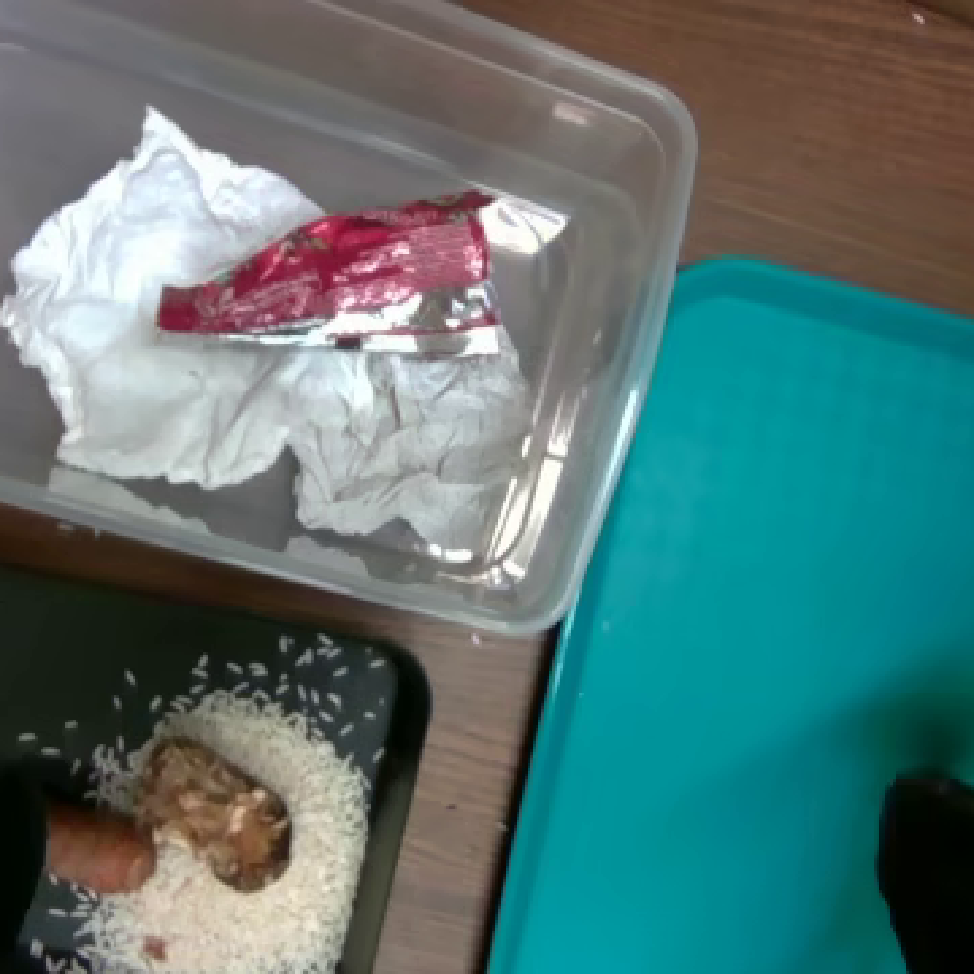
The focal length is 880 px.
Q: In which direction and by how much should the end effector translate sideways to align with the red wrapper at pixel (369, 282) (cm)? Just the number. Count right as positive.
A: -3.5
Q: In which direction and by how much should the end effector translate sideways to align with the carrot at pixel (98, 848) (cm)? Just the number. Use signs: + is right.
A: -14.2
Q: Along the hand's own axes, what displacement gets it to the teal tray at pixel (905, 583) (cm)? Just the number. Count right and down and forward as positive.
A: 20.3, 14.4, 27.5
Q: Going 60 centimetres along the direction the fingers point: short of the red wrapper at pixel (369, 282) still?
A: No
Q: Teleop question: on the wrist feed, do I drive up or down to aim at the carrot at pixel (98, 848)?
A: down
